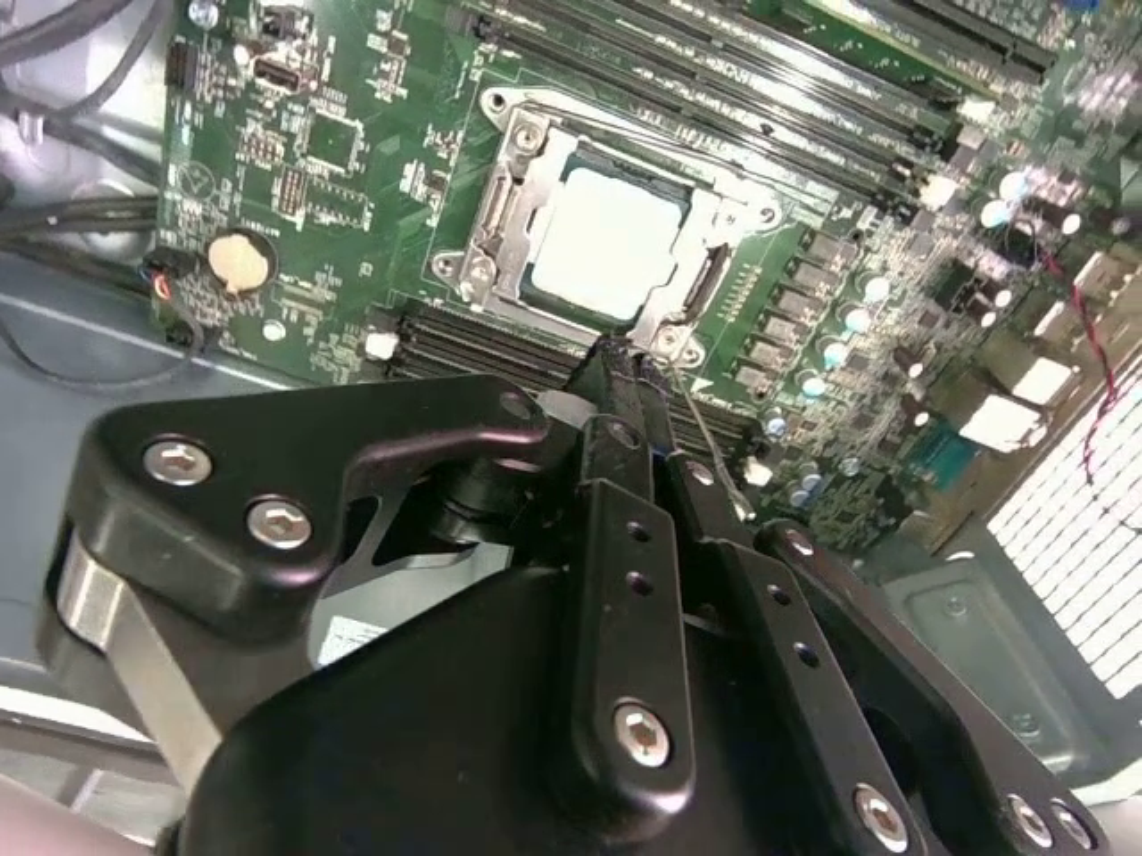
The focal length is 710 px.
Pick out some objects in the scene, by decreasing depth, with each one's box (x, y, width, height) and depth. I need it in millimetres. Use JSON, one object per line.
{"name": "black cable", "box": [0, 237, 152, 63], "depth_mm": 261}
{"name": "black cable", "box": [0, 218, 155, 23], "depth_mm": 247}
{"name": "black cable", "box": [0, 82, 161, 103], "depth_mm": 241}
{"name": "green motherboard", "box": [159, 0, 983, 547], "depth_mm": 234}
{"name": "black cable", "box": [50, 0, 123, 119], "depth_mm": 232}
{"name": "black cable", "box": [0, 300, 207, 94], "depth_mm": 221}
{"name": "black memory slot", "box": [517, 0, 382, 180], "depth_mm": 221}
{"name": "red wire", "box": [1044, 255, 98, 280], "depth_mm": 220}
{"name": "black memory slot", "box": [608, 0, 331, 146], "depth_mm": 212}
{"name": "black memory slot", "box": [860, 0, 195, 86], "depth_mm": 196}

